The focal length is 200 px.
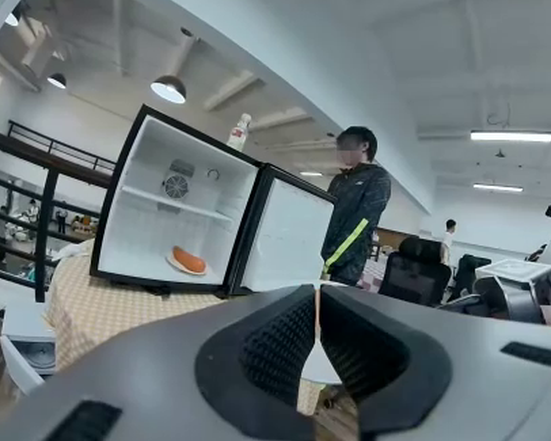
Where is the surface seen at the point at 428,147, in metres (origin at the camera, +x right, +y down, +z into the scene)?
(3.586, -1.650, 3.803)

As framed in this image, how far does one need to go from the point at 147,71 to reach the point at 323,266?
17.229ft

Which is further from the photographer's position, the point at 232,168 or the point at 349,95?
the point at 349,95

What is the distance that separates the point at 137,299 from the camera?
549 millimetres

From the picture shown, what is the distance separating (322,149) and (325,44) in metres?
3.495

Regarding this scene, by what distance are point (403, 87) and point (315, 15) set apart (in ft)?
6.961

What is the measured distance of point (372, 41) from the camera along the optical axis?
2.061 meters

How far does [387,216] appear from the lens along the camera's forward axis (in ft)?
16.702

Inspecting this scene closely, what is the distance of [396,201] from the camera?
509.1cm

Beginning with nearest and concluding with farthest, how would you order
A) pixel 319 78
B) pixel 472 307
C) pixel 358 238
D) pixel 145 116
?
pixel 472 307 → pixel 145 116 → pixel 358 238 → pixel 319 78

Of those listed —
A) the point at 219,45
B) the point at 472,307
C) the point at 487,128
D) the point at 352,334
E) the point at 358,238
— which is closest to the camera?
the point at 352,334

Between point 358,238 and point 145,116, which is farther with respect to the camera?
point 358,238

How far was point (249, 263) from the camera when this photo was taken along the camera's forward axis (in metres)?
0.719

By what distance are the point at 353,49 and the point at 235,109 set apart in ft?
12.338

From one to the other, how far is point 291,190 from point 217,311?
69.5 cm

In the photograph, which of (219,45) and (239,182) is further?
(219,45)

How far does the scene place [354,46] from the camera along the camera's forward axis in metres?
1.959

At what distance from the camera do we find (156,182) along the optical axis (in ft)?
2.344

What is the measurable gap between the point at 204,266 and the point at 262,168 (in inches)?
15.33

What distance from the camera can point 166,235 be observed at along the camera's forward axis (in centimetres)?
77.3

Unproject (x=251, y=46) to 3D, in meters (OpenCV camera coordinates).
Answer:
(-0.247, -1.364, 1.303)

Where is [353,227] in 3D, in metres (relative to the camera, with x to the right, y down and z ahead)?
(0.370, 0.040, 0.941)

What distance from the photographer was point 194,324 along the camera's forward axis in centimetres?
7.7
